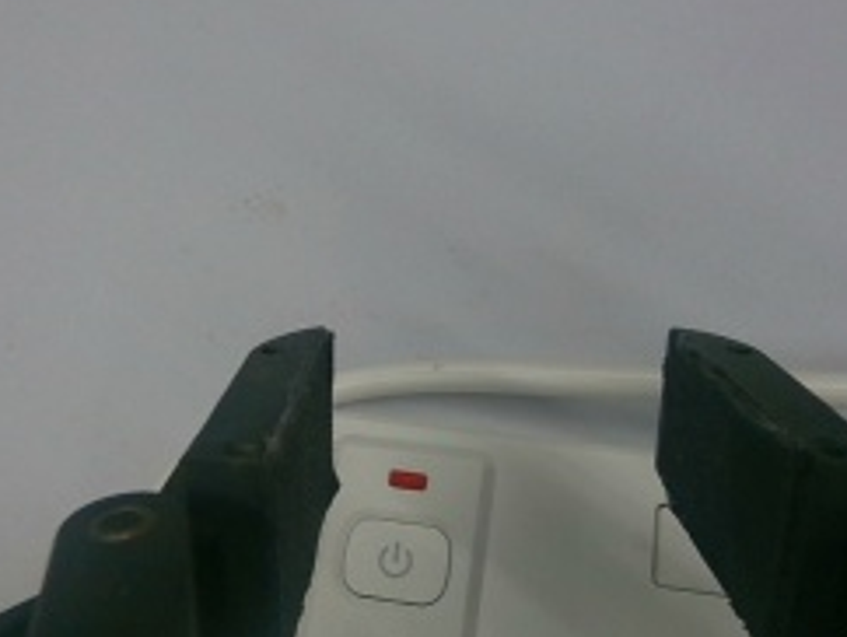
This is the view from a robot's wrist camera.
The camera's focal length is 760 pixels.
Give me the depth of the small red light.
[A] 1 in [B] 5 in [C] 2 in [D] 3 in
[B] 5 in
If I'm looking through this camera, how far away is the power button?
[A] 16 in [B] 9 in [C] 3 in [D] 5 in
[D] 5 in
